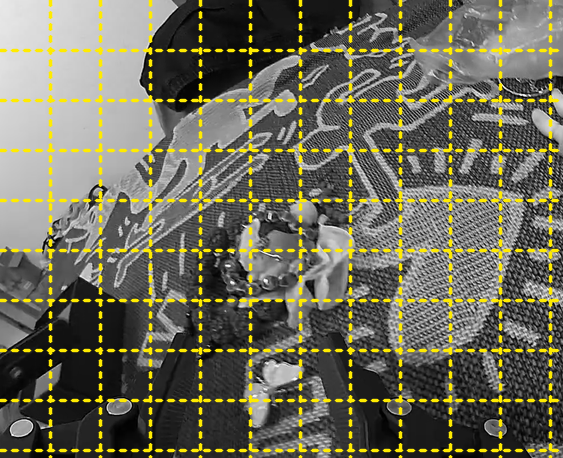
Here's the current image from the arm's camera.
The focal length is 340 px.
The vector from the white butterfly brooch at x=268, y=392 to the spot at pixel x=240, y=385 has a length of 1 inch.
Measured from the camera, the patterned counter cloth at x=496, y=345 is 5 inches away.
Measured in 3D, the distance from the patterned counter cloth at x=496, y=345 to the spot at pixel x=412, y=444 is 3 inches.
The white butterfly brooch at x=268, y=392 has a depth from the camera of 6 inches.
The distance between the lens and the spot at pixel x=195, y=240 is 12 inches.
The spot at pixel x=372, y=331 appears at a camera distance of 6 inches.
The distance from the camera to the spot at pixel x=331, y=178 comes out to 10 inches.
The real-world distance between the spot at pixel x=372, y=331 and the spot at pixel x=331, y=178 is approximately 5 inches.
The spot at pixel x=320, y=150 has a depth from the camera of 11 inches.
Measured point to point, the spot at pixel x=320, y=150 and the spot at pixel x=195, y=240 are 5 inches apart.
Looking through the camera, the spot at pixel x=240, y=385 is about 7 inches away.
